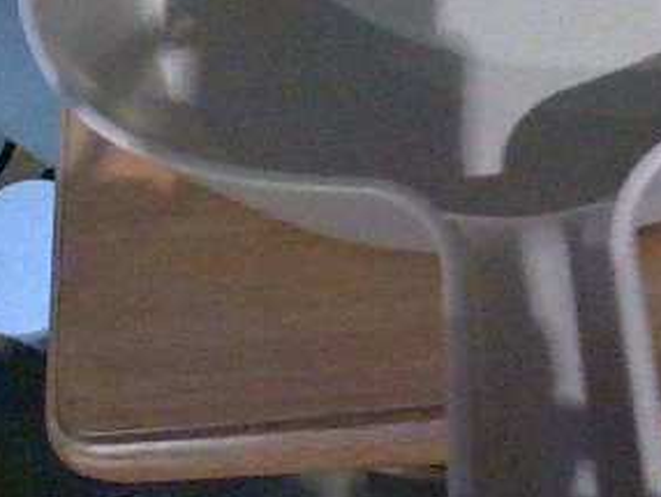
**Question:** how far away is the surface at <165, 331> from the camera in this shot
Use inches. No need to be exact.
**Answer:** Around 9 in

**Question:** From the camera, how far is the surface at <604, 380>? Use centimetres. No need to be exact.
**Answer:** Around 13 cm

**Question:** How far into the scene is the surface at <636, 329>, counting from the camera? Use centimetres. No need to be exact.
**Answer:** Around 13 cm

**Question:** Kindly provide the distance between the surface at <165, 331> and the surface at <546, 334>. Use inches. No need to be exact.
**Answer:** Around 5 in

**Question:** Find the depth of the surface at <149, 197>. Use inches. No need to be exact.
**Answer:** Around 10 in

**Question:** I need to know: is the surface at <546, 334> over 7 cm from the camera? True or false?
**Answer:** True

